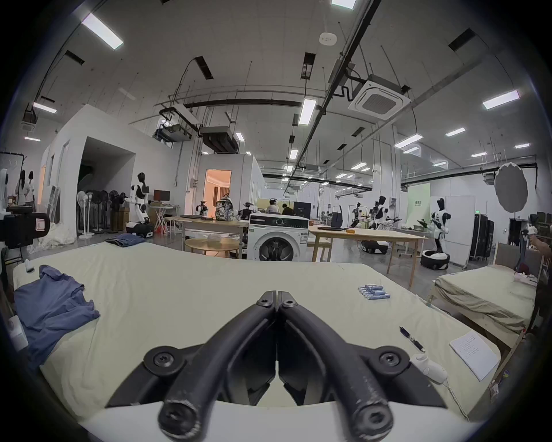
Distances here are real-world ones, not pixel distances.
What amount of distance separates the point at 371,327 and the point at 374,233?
1671 millimetres

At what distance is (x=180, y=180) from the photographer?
5.685 metres

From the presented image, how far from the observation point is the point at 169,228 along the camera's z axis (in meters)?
4.332

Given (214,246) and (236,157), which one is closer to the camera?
(214,246)

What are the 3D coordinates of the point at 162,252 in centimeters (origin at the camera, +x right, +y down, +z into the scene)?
(-78.0, 21.7, 93.5)

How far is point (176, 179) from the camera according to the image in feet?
18.585

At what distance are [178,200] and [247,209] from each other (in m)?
4.341

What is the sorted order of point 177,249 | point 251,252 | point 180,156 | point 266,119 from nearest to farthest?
point 251,252 < point 177,249 < point 180,156 < point 266,119

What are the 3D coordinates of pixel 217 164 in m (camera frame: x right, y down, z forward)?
(-2.505, -2.404, 6.431)

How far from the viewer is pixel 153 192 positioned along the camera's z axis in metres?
4.694

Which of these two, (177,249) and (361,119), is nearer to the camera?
(177,249)

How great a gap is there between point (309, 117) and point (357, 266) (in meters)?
4.125

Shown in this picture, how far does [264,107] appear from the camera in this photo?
6.017m

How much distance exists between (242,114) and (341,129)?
4.956 m

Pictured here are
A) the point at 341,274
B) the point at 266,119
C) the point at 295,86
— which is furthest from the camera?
the point at 266,119

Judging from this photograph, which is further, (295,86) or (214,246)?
(295,86)

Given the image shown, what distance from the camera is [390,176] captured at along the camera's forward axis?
569.8 centimetres

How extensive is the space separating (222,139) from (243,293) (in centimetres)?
589.7

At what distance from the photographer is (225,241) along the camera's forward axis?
215.4cm

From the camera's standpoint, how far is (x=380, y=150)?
18.753ft

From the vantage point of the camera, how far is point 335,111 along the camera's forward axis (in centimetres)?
559.6

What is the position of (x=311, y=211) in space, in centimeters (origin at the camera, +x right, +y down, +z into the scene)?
(191.7, -54.4, 866.8)

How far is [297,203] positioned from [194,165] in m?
5.289
